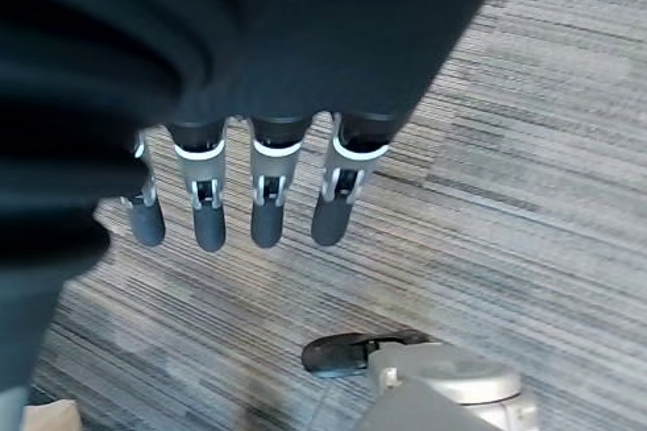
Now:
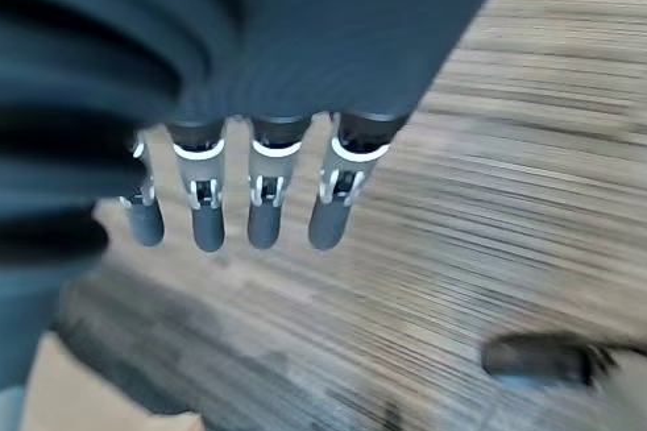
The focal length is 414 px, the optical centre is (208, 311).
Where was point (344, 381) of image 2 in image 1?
[215, 372]
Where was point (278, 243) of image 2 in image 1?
[161, 245]
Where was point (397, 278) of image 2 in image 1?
[259, 281]
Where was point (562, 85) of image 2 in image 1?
hidden
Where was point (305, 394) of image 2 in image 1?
[181, 386]
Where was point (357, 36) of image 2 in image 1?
on the gripper
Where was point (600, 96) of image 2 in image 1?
[404, 145]
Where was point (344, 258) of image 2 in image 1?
[217, 262]
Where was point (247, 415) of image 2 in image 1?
[126, 409]
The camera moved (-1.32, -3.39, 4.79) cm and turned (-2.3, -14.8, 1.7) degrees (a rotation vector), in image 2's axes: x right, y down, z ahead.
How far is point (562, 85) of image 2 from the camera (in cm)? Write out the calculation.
Same point in image 1: hidden, so can't triangulate
Estimated depth ≈ 45.5 cm
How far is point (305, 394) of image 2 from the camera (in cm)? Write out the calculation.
Same point in image 1: (181, 386)
Lens distortion: small
With the camera's turn undone = (181, 386) rotated by (2.3, 14.8, -1.7) degrees = (291, 369)
Parallax in y = 369 − 394 = -25 px
Pixels from centre = 369 − 311 = 58 px
Depth = (focal length × move down − pixels from centre × move ahead) / parallax = (414 × (-3.39) − 58 × 4.79) / (-25) = (-1403.46 − 277.82) / (-25) = -1681.28 / (-25) = 67.3 cm
